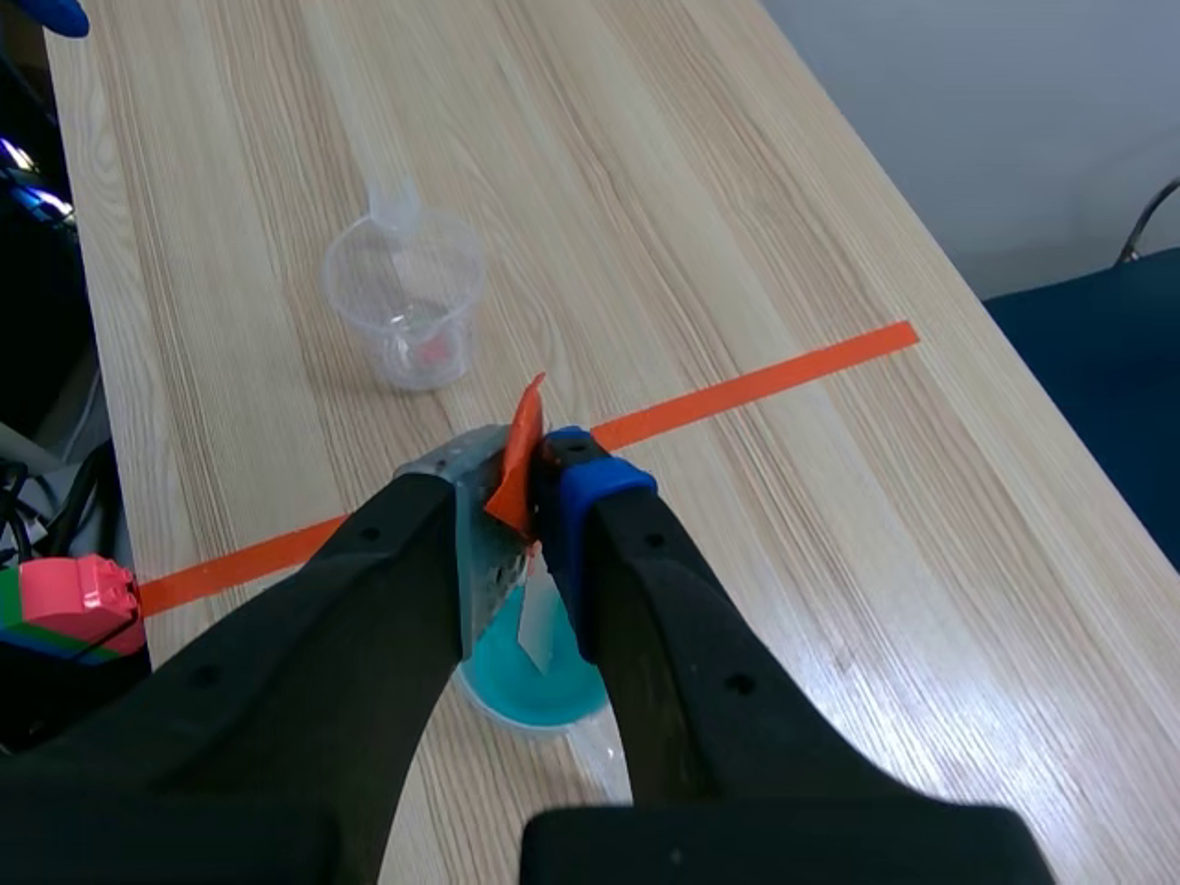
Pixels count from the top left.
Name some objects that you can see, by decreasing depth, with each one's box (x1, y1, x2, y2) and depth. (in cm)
1. dark blue chair: [986, 234, 1180, 570]; 87.0 cm
2. clear plastic measuring cup: [323, 179, 485, 391]; 51.5 cm
3. orange tape strip: [140, 321, 918, 616]; 43.3 cm

